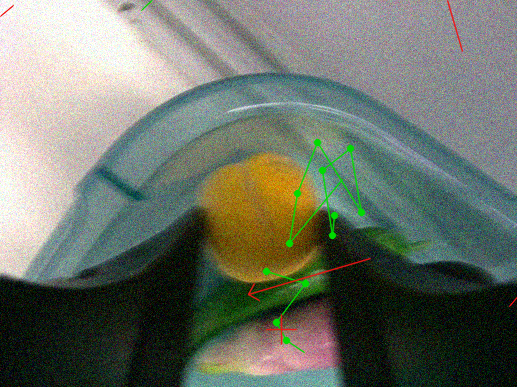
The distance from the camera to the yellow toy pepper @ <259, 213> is 12.8 centimeters.
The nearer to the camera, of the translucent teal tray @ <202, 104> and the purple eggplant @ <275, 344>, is the translucent teal tray.
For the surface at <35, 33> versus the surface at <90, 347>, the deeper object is the surface at <35, 33>.
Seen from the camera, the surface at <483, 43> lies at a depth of 21.1 centimeters.
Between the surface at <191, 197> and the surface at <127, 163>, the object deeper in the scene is the surface at <191, 197>.
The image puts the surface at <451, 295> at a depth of 4.0 centimeters.
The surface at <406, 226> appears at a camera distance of 20.8 centimeters.
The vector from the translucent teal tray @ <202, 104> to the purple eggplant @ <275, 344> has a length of 11.4 centimeters.
